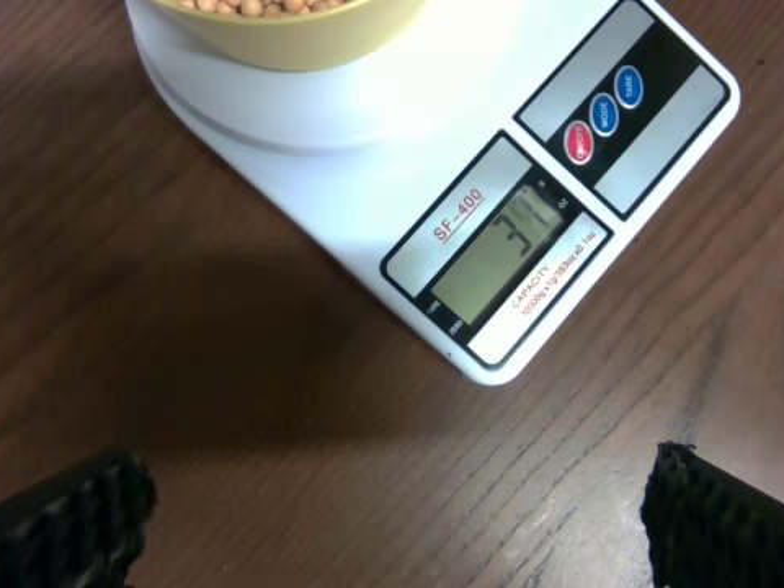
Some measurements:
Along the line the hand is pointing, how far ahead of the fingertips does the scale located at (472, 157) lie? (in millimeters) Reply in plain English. In the pointing direction, the distance still to close between the jaws and the scale located at (472, 157) is 119 millimeters.
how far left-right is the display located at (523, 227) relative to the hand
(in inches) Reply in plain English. For the fingers to line up with the display located at (523, 227), the hand should shift 1.7 inches right.
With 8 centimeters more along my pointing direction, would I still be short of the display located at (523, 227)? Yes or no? Yes.
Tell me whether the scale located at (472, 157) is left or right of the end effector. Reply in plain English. In the photo, the scale located at (472, 157) is found to the right of the gripper.
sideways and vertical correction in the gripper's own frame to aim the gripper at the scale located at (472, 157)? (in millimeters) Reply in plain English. The alignment correction needed for the scale located at (472, 157) in the end effector's frame is 25 millimeters right and 33 millimeters up.
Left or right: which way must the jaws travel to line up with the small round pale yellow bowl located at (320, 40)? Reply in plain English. With the gripper as reference, the small round pale yellow bowl located at (320, 40) sits to the left.
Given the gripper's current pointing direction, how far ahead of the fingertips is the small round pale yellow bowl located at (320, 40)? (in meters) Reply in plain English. Along the tool axis, the small round pale yellow bowl located at (320, 40) sits beyond the tool tip by 0.088 meters.
